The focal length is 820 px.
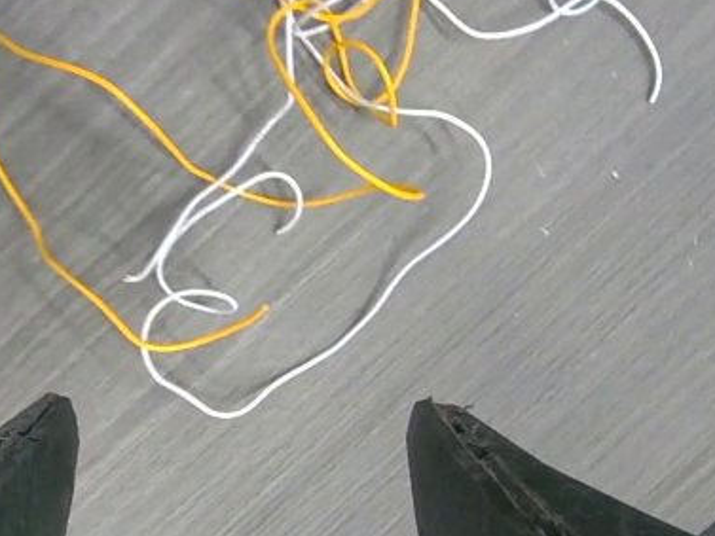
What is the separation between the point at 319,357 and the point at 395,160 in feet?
0.244

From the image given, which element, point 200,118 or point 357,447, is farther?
point 357,447

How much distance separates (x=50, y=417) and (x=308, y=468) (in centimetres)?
19.1

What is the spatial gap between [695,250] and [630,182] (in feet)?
0.146

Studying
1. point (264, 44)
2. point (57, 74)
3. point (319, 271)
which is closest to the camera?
point (57, 74)

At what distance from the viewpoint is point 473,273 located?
1.020 feet

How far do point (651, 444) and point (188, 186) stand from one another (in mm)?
229

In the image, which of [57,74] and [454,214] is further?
[454,214]

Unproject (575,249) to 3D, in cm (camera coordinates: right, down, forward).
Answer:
(8.2, -0.7, 32.4)

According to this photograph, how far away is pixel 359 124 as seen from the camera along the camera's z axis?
11.09 inches

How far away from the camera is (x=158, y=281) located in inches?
10.57

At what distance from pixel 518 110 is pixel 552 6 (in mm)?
36

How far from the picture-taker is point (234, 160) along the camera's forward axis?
0.268 m

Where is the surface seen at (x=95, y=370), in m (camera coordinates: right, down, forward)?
(-0.089, 0.035, 0.268)

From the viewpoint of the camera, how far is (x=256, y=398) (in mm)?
291

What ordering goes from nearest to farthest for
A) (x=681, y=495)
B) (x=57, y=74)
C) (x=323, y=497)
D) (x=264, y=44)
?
(x=57, y=74) → (x=264, y=44) → (x=323, y=497) → (x=681, y=495)

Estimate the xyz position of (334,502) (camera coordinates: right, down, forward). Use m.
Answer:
(-0.009, 0.091, 0.313)

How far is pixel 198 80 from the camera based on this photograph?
0.848 ft

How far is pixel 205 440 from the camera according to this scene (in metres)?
0.288

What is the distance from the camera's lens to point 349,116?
0.917 ft

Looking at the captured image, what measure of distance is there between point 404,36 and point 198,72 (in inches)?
2.78

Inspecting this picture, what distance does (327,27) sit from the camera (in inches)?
10.57

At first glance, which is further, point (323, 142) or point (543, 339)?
point (543, 339)
